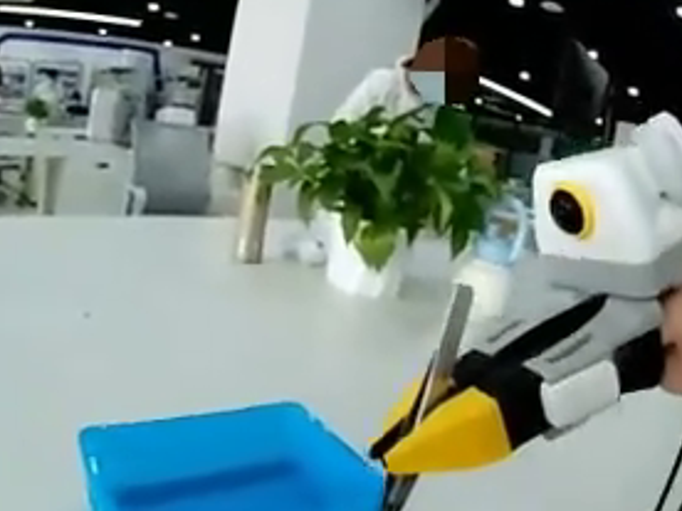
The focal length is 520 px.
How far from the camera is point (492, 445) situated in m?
0.188

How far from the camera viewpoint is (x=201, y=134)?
270.0 centimetres

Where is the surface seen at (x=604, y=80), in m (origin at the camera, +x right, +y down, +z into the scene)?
(1.105, -0.739, 1.900)

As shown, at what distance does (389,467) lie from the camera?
192mm

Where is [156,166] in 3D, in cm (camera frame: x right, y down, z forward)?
(-92.4, -46.1, 250.7)

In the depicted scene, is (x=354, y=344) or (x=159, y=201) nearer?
(x=354, y=344)

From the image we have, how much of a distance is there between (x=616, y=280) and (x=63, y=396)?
0.429 meters

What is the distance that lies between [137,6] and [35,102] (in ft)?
4.678

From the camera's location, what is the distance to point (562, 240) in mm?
231

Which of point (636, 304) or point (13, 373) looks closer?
point (636, 304)

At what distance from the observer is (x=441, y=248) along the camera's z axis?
142.6 cm

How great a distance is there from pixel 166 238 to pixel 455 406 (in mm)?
905

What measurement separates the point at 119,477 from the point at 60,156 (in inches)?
103.63

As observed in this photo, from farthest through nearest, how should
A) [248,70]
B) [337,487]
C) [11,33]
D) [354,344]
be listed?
[11,33] → [248,70] → [354,344] → [337,487]

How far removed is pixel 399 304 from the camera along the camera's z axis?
2.798ft

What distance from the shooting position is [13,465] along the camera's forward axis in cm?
29.8

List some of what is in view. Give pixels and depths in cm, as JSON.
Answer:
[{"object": "tweezers", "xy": [426, 398], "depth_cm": 20.7}, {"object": "container", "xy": [218, 497], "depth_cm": 32.4}]

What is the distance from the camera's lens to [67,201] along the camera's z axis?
2493mm
